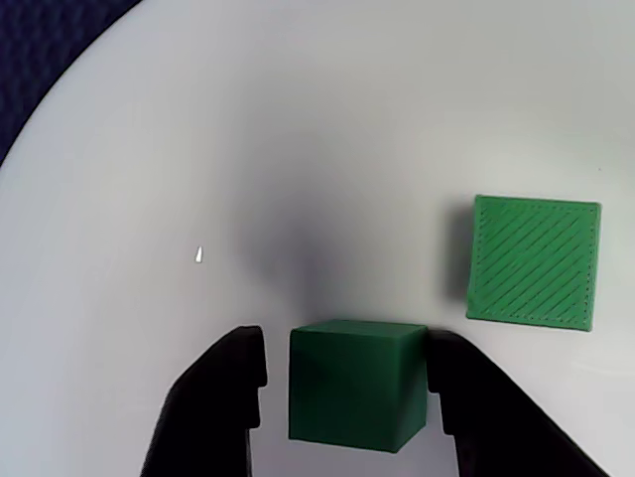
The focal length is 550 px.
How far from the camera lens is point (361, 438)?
0.092 metres

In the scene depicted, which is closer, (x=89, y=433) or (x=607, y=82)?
(x=607, y=82)

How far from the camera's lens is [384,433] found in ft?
0.296

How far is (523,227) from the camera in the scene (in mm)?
90

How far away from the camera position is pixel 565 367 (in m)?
0.094

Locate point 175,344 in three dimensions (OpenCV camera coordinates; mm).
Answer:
(-43, 26, 120)

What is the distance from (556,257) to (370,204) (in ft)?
0.126

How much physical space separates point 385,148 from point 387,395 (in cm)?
4.7

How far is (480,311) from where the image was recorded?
9.2cm

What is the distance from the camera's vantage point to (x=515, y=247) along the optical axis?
9.0 centimetres

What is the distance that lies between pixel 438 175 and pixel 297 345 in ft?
0.136

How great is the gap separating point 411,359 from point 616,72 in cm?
6.8

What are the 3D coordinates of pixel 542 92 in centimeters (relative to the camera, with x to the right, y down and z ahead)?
(3.6, -2.7, 9.7)

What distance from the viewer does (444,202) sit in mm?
103

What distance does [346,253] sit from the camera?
109mm

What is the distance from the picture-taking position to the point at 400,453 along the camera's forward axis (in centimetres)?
10.4

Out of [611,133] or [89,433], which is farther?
[89,433]

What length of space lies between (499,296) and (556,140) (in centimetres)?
3.2

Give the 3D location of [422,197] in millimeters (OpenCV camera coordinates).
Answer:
(12, -7, 104)

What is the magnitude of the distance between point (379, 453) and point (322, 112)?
0.236 ft
